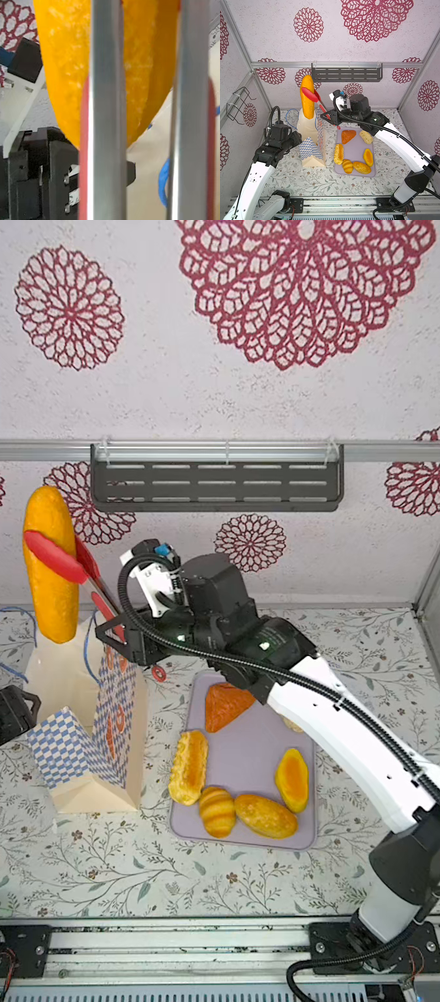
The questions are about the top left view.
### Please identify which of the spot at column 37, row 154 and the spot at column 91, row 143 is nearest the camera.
the spot at column 91, row 143

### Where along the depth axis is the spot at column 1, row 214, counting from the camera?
260 millimetres

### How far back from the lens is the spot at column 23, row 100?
252 millimetres

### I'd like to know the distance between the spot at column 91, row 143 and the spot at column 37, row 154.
200 millimetres

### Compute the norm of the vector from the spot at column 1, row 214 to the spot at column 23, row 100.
85 millimetres

